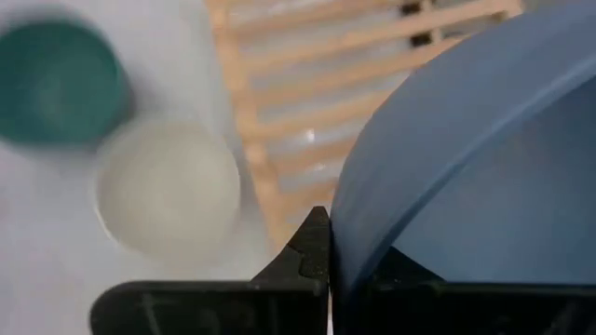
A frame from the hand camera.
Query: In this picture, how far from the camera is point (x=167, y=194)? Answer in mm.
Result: Roughly 368 millimeters.
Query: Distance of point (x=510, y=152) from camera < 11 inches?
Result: Yes.
